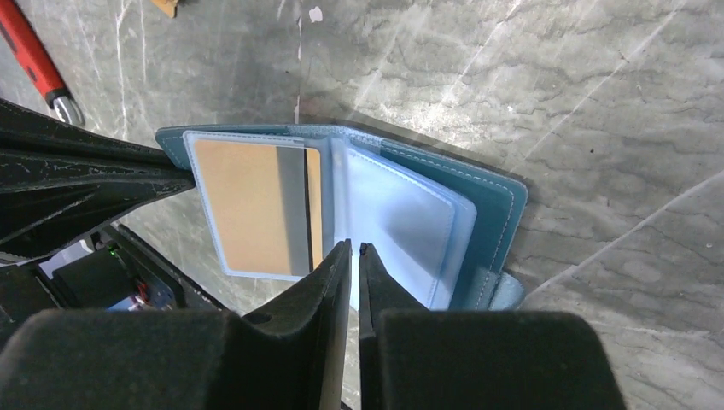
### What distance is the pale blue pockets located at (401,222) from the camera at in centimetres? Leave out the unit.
15.3

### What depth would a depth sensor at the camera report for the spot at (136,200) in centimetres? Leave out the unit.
17.8

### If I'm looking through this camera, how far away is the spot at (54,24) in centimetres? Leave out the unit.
29.7

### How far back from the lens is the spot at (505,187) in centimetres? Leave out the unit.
13.0

